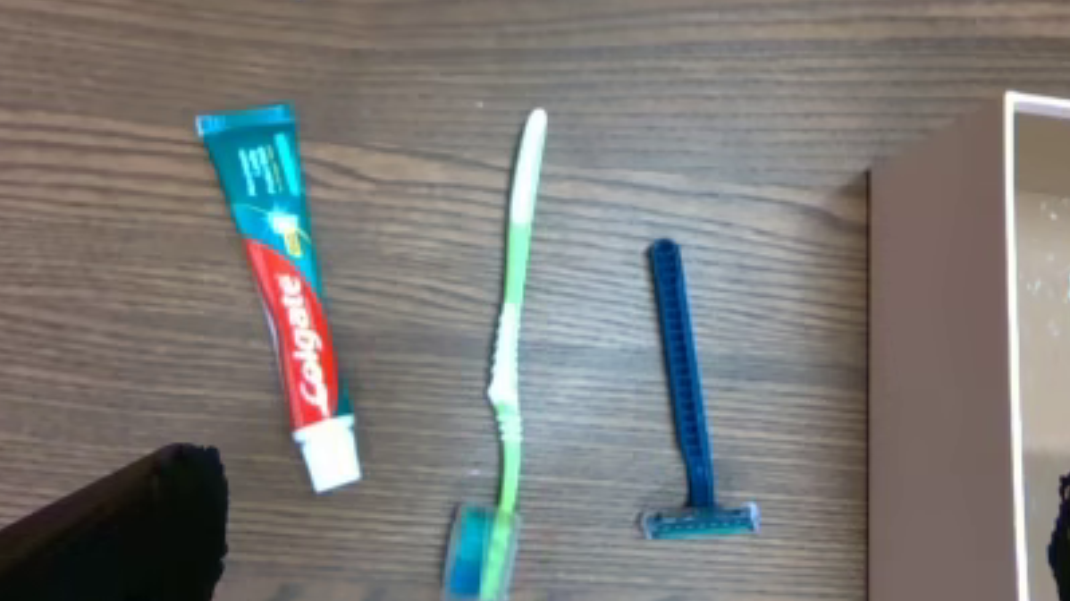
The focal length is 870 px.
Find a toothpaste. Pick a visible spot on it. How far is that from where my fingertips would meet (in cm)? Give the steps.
Where the fingertips would meet: at (627, 496), depth ~ 9.5 cm
Toothpaste: at (248, 135), depth ~ 32.6 cm
Forward = object depth - fingertip depth = 32.6 - 9.5 = 23.1 cm
Right of the fingertips ~ -14.5 cm
Down from the fingertips ~ -5.3 cm
Distance = sqrt(forward**2 + right**2 + down**2) = sqrt(23.1**2 + (-14.5)**2 + (-5.3)**2) = 27.8 cm
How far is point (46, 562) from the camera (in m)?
0.068
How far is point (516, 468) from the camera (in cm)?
32.1
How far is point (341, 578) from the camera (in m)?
0.306
